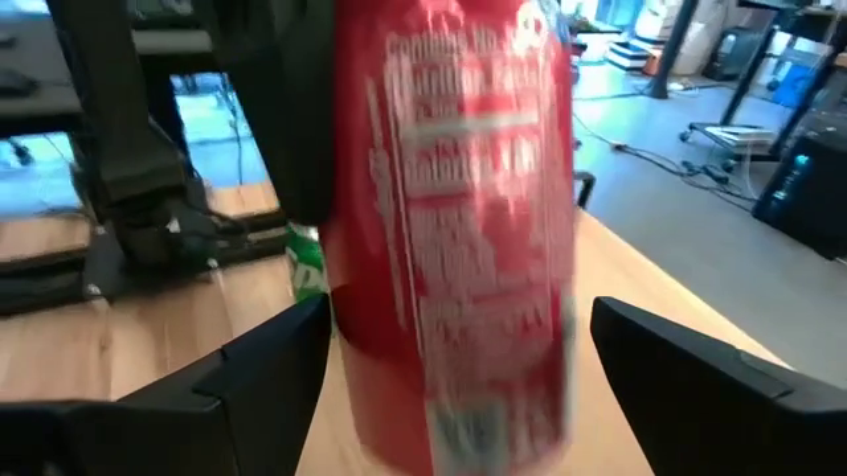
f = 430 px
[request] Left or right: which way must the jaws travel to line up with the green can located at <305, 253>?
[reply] left
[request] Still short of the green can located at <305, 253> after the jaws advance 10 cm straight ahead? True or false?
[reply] True.
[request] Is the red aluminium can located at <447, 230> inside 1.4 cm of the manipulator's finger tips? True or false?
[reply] False.
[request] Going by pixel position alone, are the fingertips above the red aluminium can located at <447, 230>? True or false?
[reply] False.
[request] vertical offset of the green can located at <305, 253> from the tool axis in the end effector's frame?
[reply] 8.1 cm down.
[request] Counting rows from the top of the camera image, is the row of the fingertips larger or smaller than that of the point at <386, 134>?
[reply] Larger.
